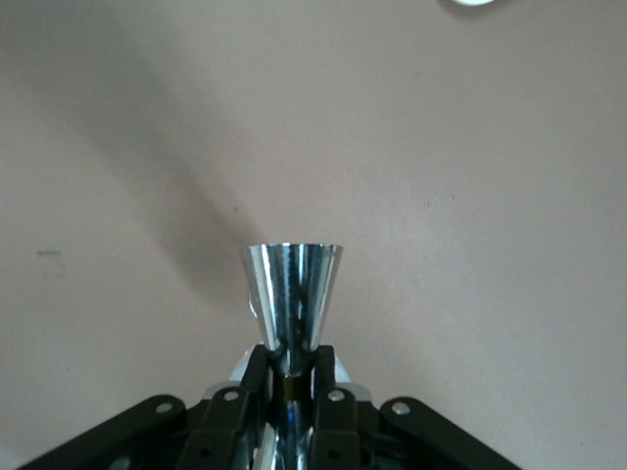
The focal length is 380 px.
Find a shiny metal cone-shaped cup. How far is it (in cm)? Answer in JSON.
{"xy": [290, 274], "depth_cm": 12.8}
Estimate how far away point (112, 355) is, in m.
0.36
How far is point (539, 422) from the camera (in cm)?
42.9
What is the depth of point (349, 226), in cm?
34.0
